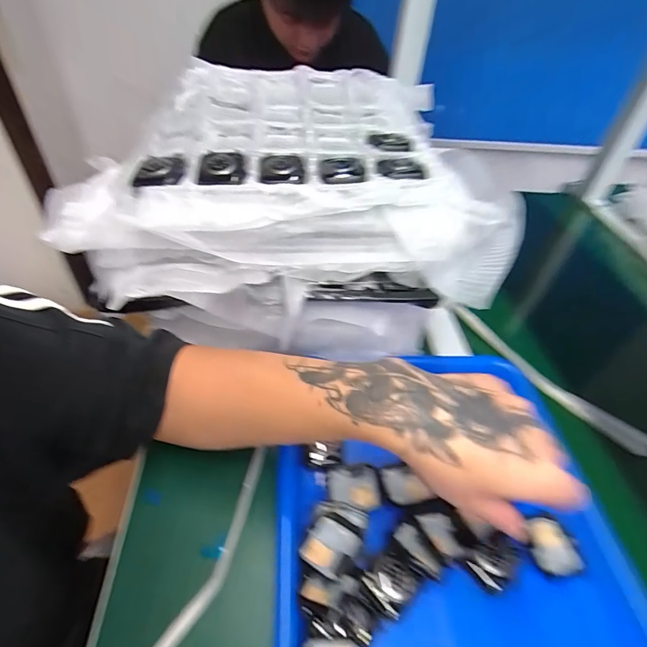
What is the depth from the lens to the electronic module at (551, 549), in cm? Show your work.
Edges: (536, 515), (567, 576)
True size parallel to the image plane ≈ 5.4 cm
Size in the image = √((567 − 536)² + (576 − 515)²) = 68 px
Focal length ≈ 390 px
Depth = focal length × true size ÷ size in the image = 390 × 5.4 ÷ 68 = 31.0 cm
